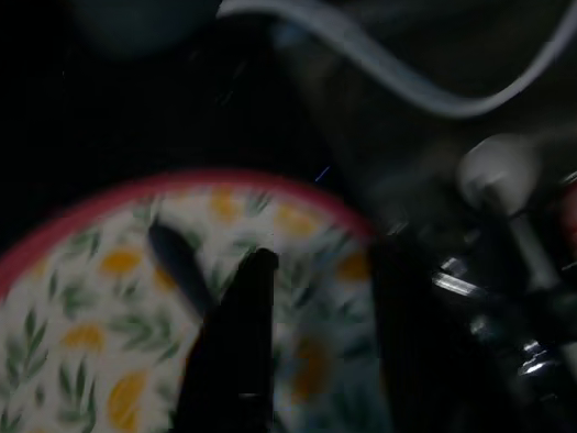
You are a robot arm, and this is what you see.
depth reading for the spot at [184, 113] - 10.8 in
distance between the spot at [157, 291] and the spot at [100, 240] - 1.5 in
camera-to-spot at [172, 110] distance - 10.8 in
depth at the spot at [157, 291] - 7.8 in
the spot at [313, 417] or the spot at [17, 324] farther away - the spot at [17, 324]
line length the spot at [17, 324] to the spot at [150, 219] - 2.8 in
measured depth of the spot at [100, 240] - 8.1 in
